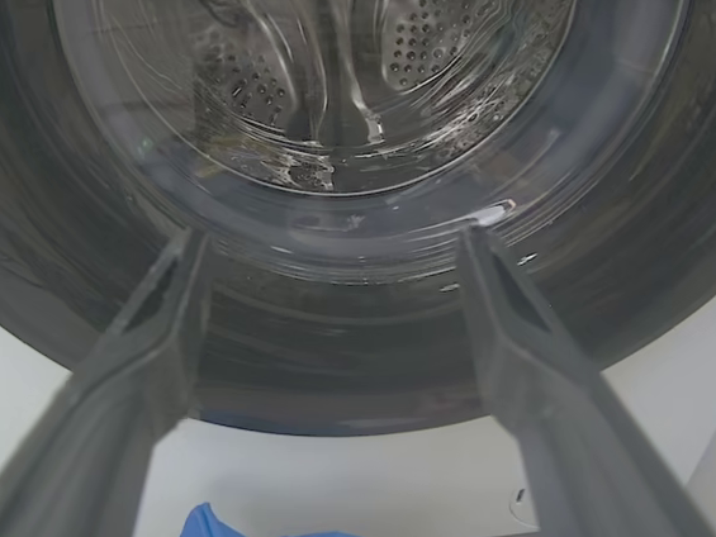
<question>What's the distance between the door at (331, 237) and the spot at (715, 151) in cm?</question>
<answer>21.7 cm</answer>
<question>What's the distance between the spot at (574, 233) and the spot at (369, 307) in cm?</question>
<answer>12.6 cm</answer>
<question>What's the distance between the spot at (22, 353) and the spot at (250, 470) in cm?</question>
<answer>17.8 cm</answer>
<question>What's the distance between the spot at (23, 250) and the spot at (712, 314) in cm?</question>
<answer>43.4 cm</answer>
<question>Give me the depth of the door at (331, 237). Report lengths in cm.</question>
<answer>38.3 cm</answer>
